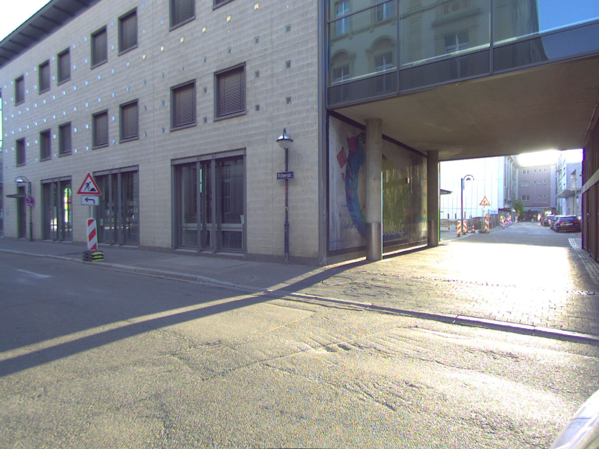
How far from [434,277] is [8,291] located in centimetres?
875

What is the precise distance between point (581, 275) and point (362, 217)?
19.1 ft

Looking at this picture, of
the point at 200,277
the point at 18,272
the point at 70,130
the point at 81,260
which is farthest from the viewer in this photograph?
the point at 70,130

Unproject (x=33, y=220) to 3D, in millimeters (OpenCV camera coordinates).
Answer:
(-15418, -233, 21396)

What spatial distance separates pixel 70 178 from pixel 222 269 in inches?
527

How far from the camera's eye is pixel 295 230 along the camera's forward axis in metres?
10.6

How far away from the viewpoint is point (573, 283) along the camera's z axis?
24.0 feet

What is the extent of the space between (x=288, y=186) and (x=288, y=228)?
116 cm

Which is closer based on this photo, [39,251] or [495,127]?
[495,127]

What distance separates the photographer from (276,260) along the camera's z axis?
1102 centimetres

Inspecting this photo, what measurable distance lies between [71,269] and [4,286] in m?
2.83

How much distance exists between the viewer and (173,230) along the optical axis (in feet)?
45.5

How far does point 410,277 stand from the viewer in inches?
323

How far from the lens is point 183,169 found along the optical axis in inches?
618

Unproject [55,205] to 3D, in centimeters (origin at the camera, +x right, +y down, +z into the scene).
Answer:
(-1325, -97, 2006)

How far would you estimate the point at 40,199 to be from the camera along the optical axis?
20757 millimetres

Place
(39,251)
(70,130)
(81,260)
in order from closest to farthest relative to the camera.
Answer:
(81,260), (39,251), (70,130)

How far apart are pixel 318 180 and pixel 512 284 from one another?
16.8 feet

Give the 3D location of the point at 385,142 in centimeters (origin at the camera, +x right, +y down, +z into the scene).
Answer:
(318, -289, 1365)

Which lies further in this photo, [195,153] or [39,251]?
[39,251]

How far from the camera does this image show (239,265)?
10.3 metres

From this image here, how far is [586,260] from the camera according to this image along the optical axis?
36.9 feet

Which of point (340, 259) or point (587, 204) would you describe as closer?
point (340, 259)
